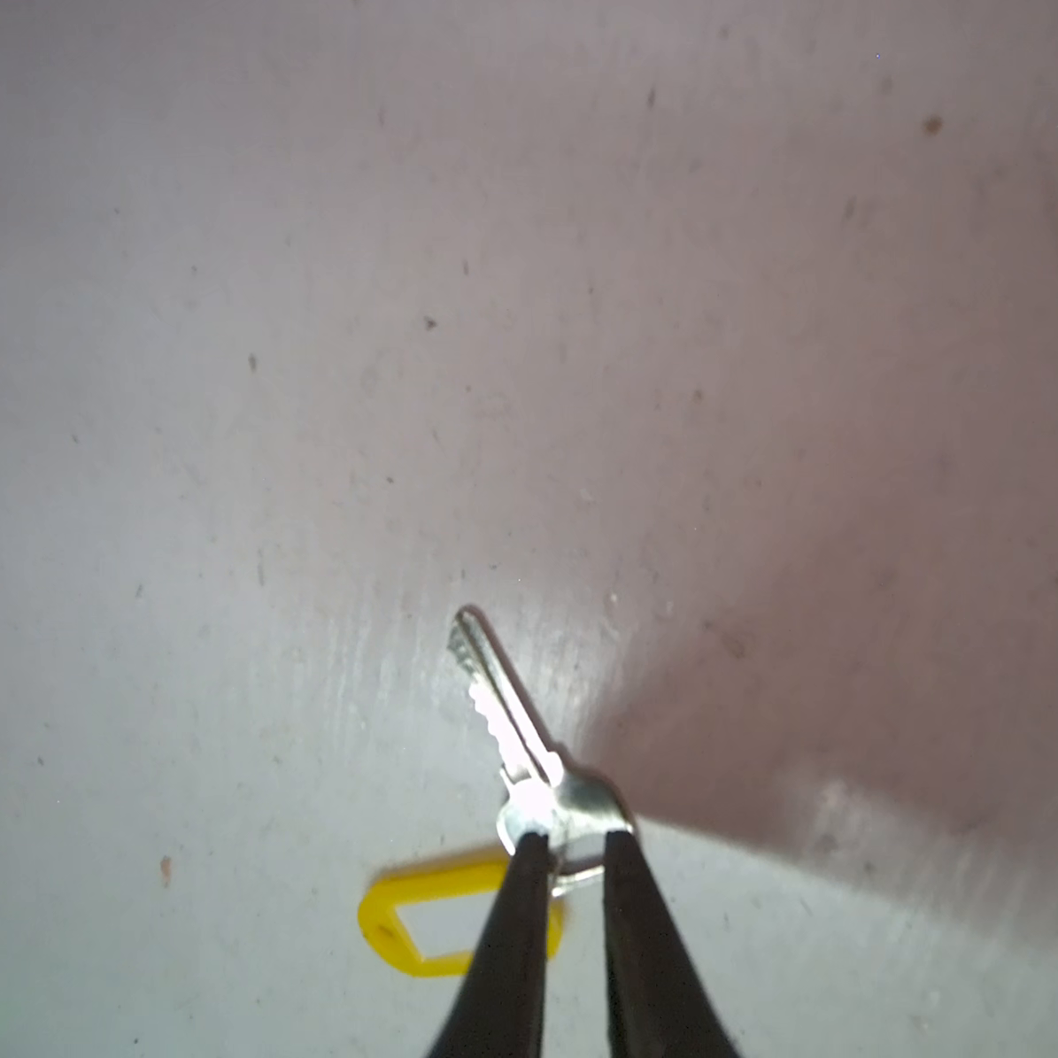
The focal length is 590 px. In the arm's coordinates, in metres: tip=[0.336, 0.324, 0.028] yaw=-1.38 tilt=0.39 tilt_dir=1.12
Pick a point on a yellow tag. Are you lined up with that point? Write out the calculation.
Yellow tag: at (397, 915)
Where the gripper would land: (586, 803)
Gap right in the picture ≈ -0.042 m
Gap up in the picture ≈ -0.037 m
Picture right, in the arm's axes = (cos(yaw), sin(yaw)) = (cos(-1.38), sin(-1.38)) = (0.190, -0.982)
Picture up, in the arm's axes = (-sin(yaw), cos(yaw)) = (0.982, 0.190)
Move = gap right × picture right + gap up × picture up = -0.042 × (0.190, -0.982) + (-0.037) × (0.982, 0.190) = (-0.044, 0.034) m
Target = tip + move = (0.336, 0.324) + (-0.044, 0.034) = (0.292, 0.358) m
Length of the move = √((-0.044)² + 0.034²) = 0.056 m
Lined up (within 0.02 m)? 0.056 ≥ 0.02, so no
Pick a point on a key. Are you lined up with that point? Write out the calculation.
Key: at (501, 705)
Where the gripper would land: (586, 803)
Gap right in the picture ≈ -0.015 m
Gap up in the picture ≈ 0.016 m
Picture right, in the arm's axes = (cos(yaw), sin(yaw)) = (cos(-1.38), sin(-1.38)) = (0.190, -0.982)
Picture up, in the arm's axes = (-sin(yaw), cos(yaw)) = (0.982, 0.190)
Move = gap right × picture right + gap up × picture up = -0.015 × (0.190, -0.982) + 0.016 × (0.982, 0.190) = (0.013, 0.018) m
Target = tip + move = (0.336, 0.324) + (0.013, 0.018) = (0.349, 0.342) m
Length of the move = √(0.013² + 0.018²) = 0.022 m
Lined up (within 0.02 m)? 0.022 ≥ 0.02, so no
